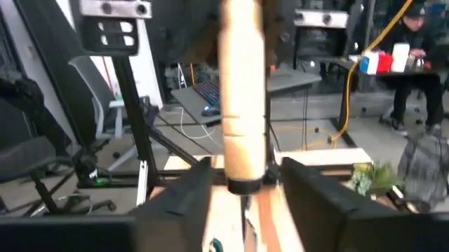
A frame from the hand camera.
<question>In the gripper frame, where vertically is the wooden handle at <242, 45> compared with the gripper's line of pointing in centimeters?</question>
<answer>5.4 cm up</answer>
